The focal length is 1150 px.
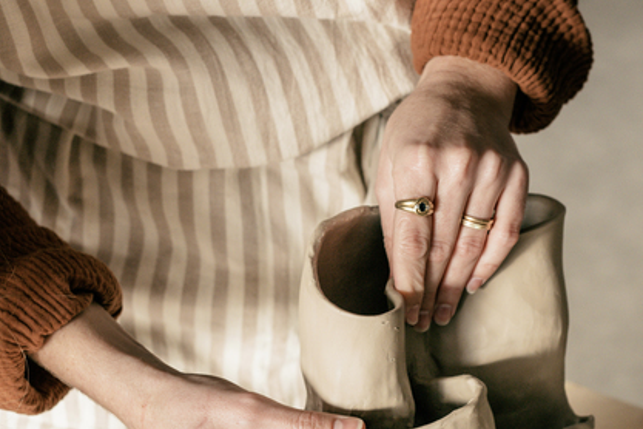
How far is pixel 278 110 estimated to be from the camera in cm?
90

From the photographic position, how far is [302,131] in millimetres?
912

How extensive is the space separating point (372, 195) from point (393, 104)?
82 millimetres

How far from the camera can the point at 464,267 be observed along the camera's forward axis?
0.71m

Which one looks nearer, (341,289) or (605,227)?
(341,289)

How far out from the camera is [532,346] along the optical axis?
72 centimetres

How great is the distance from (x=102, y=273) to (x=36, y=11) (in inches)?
7.1

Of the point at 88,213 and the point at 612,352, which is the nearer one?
the point at 88,213

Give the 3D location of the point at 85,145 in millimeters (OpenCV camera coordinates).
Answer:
(-188, -54, 939)

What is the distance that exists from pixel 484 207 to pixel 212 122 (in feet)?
0.88

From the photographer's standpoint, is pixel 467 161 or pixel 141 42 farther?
pixel 141 42

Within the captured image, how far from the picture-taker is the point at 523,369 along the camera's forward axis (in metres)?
0.73

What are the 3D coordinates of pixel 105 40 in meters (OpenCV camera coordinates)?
(-0.15, -0.12, 0.84)

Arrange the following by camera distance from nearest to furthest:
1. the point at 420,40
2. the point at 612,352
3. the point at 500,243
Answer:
the point at 500,243 → the point at 420,40 → the point at 612,352

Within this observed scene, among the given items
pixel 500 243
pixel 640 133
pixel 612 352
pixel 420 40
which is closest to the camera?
pixel 500 243

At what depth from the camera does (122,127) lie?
0.89 meters

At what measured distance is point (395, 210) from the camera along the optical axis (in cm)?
70

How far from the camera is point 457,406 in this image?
680 millimetres

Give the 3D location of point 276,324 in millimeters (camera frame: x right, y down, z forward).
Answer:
(-37, 92, 962)

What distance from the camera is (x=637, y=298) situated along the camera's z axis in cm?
199

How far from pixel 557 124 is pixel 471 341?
1.80m

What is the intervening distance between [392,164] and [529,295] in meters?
0.12

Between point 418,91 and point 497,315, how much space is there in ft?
0.57
